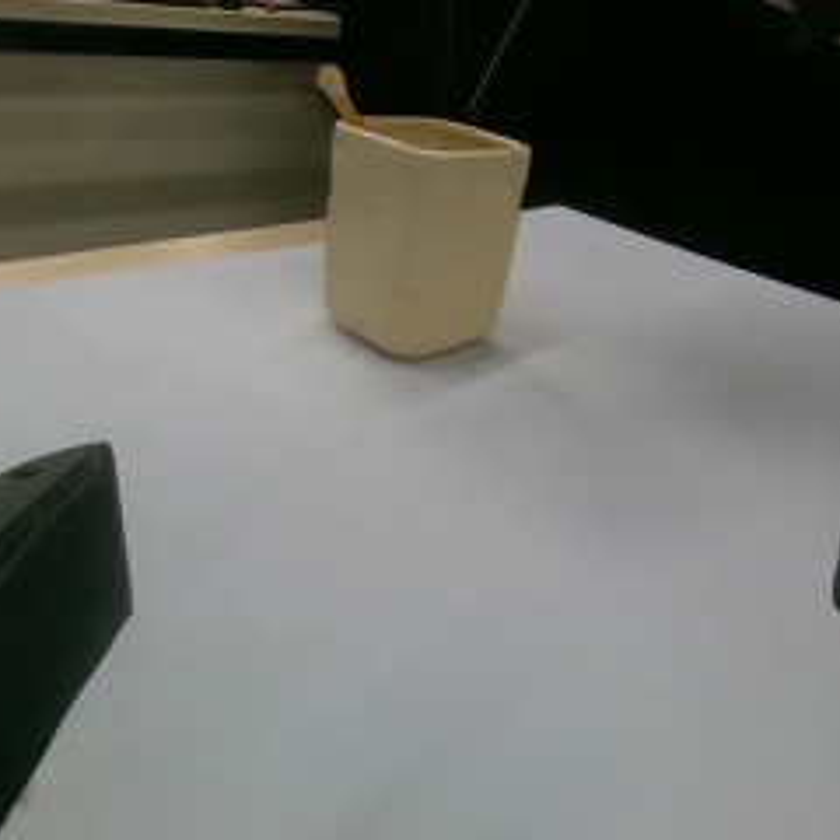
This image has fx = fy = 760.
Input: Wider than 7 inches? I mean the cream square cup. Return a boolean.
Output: False
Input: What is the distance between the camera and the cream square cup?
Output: 13.8 inches
